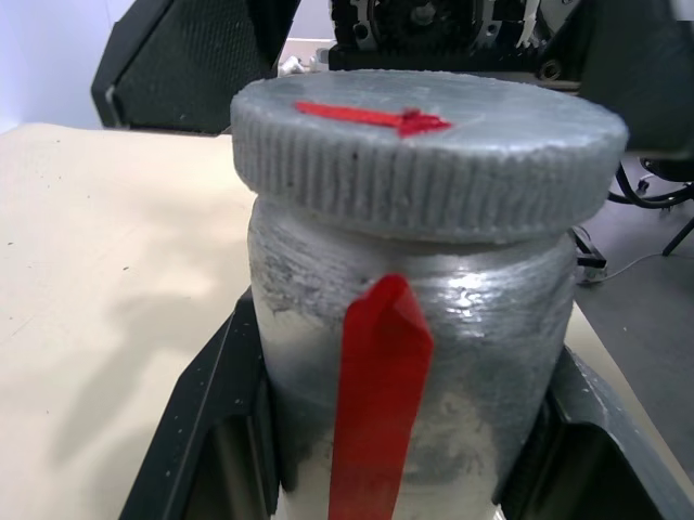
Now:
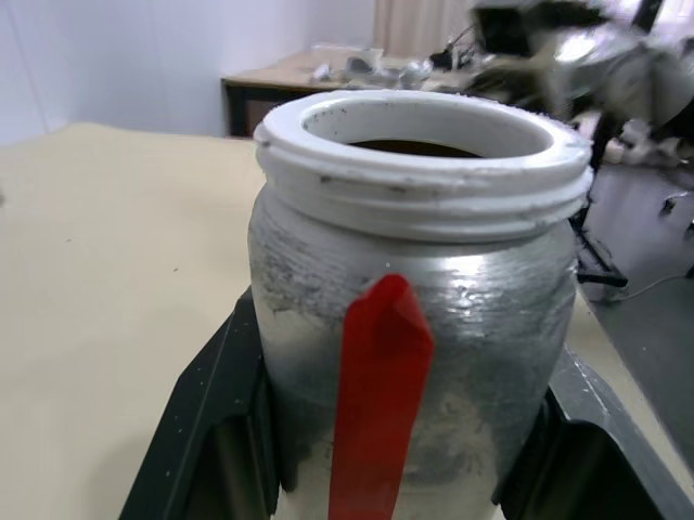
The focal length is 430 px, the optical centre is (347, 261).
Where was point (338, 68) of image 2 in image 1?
[308, 59]
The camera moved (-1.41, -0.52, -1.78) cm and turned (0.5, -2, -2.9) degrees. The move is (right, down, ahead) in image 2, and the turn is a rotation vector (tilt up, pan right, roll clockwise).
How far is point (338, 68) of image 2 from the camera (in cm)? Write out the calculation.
In image 1: (308, 59)
Lens distortion: small
Corrected for the turn = (308, 59) rotated by (-0.5, 2, 2.9) degrees = (333, 63)
Parallax in x = 333 - 338 = -5 px, too small to triangulate
Estimated depth ~ 126.5 cm
